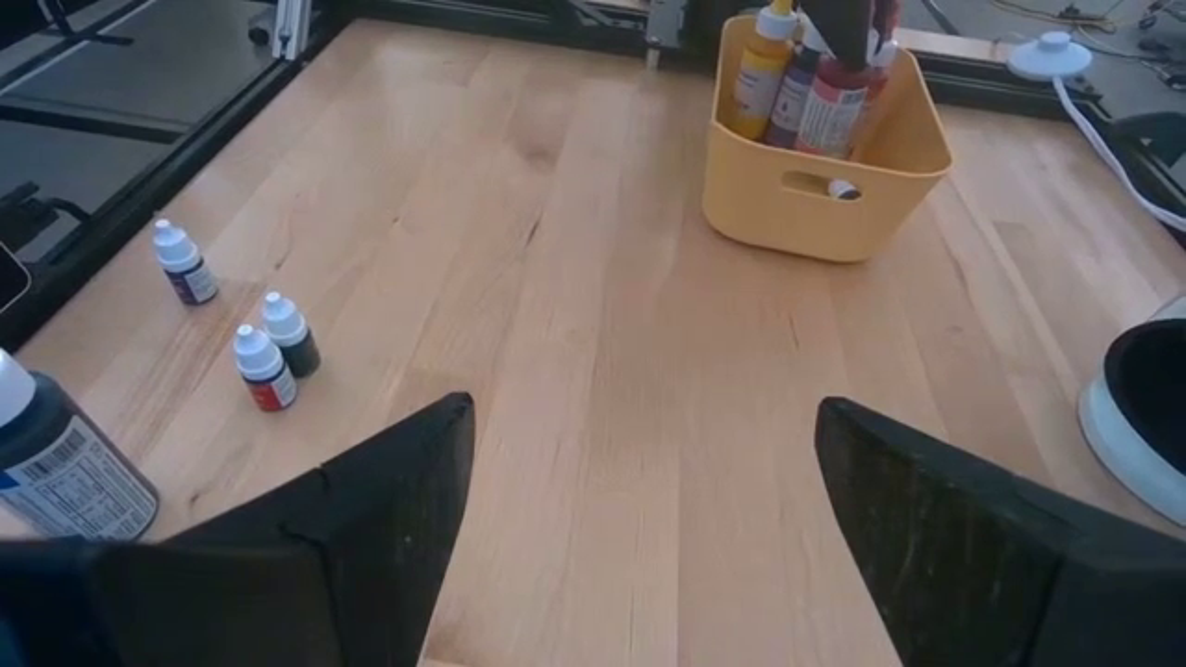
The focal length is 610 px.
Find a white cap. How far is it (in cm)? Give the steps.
Pixel: (286, 327)
Edges: (265, 298), (298, 342)
Size in the image = √((298 − 265)² + (342 − 298)²) = 55 px
True size ≈ 2.4 cm
Distance = focal length × true size / size in the image = 610 × 2.4 / 55 = 26.6 cm
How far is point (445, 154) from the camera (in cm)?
43.6
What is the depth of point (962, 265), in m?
0.405
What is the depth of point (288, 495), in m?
0.068
